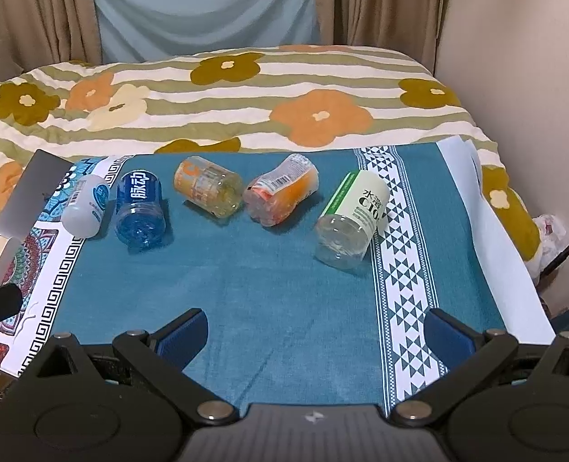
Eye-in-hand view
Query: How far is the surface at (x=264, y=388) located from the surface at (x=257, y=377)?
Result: around 1.3cm
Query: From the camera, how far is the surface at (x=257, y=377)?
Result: around 29.9cm
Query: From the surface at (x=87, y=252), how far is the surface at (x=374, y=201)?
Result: around 37.7cm
